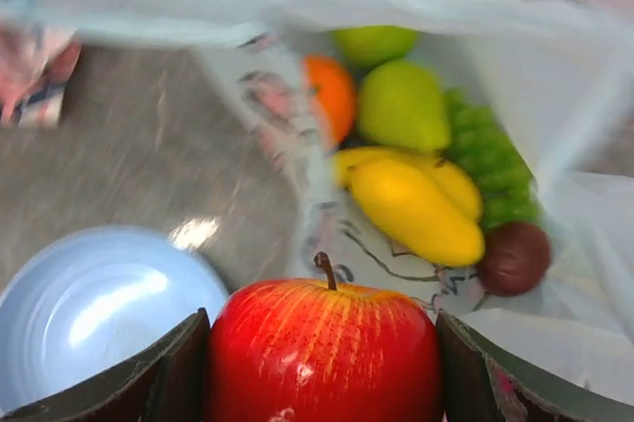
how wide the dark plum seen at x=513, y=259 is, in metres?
0.055
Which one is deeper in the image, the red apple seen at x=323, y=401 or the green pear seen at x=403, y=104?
green pear
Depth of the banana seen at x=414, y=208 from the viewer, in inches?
12.6
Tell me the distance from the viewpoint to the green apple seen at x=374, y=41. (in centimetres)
34.6
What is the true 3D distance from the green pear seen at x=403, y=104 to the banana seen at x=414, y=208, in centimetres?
8.6
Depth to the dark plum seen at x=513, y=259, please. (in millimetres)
357
